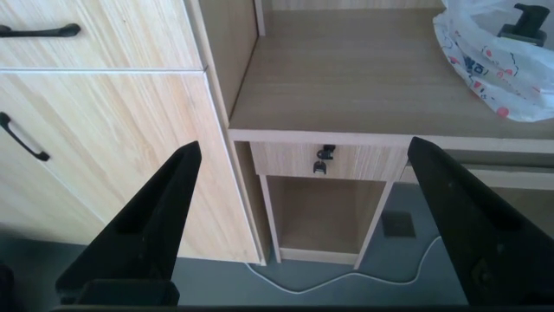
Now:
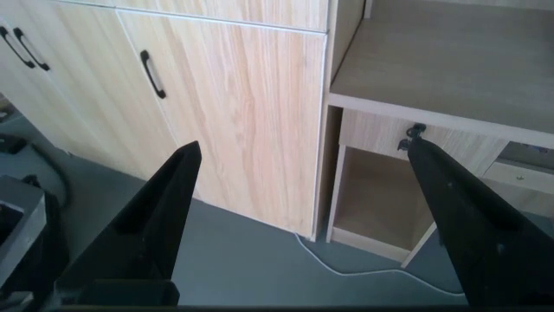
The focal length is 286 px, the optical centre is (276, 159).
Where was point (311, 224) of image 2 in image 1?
[255, 252]
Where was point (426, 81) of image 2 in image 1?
[327, 98]
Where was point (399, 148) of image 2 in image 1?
[315, 170]
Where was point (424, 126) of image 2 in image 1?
[333, 147]
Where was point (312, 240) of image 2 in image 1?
[263, 264]
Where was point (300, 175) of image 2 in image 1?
[228, 210]
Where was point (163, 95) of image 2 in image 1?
[45, 157]
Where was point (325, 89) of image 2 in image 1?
[223, 125]
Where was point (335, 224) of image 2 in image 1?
[281, 245]
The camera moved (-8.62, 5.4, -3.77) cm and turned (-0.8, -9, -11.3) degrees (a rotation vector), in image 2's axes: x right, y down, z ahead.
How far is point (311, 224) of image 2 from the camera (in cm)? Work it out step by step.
Match in image 1: (255, 252)
Lens distortion: small
Without the rotation = (255, 252) rotated by (0.8, 9, 11.3) degrees = (282, 246)
Shift in x = 282 − 311 = -29 px
Pixels from centre = 282 − 276 = 6 px
Depth = (focal length × move right − pixels from centre × move ahead) ÷ shift = (286 × (-8.62) − 6 × (-3.77)) ÷ (-29) = (-2465.32 − (-22.62)) ÷ (-29) = -2442.7 ÷ (-29) = 84.2 cm
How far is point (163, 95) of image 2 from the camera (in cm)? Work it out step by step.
Match in image 1: (45, 157)
Lens distortion: small
Without the rotation = (45, 157) rotated by (0.8, 9, 11.3) degrees = (115, 117)
Shift in x = 115 − 163 = -48 px
Pixels from centre = 115 − 276 = -161 px
Depth = (focal length × move right − pixels from centre × move ahead) ÷ shift = (286 × (-8.62) − (-161) × (-3.77)) ÷ (-48) = (-2465.32 − 606.97) ÷ (-48) = -3072.29 ÷ (-48) = 64.0 cm
